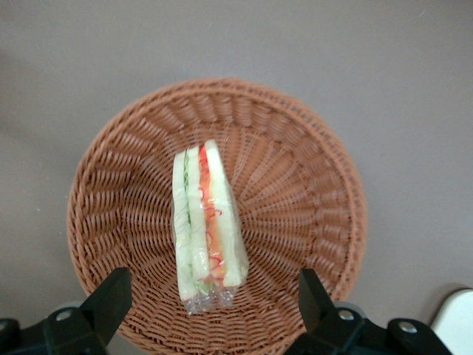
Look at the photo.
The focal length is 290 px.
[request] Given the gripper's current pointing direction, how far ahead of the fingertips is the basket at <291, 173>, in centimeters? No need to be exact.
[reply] Roughly 16 cm.
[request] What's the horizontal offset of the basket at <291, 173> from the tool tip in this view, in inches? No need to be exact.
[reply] From here, 3 in right.
